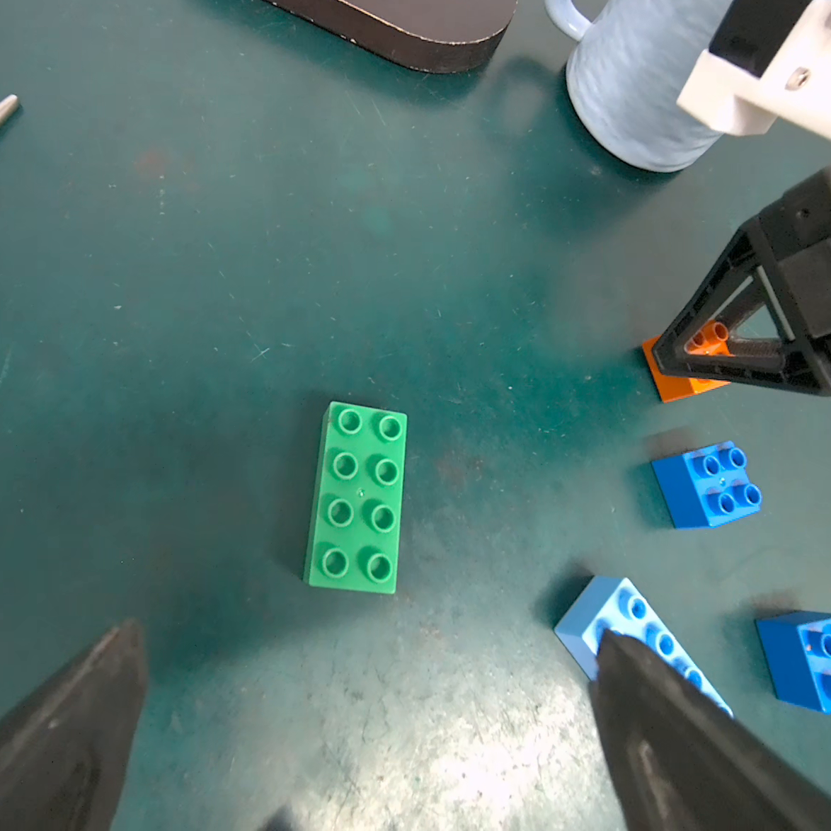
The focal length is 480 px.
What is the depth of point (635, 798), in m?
0.085
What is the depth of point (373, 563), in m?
0.170
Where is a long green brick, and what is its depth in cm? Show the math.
Pixel: (359, 497)
Edge pixels: (314, 492), (401, 502)
Size in the image = sqrt((401 - 314)^2 + (502 - 492)^2) = 88 px
True size: about 3.3 cm
Depth = focal length * true size / size in the image = 480 * 3.3 / 88 = 18.0 cm
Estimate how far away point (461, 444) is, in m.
0.210
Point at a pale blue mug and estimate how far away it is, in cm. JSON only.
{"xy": [632, 78], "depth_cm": 25.5}
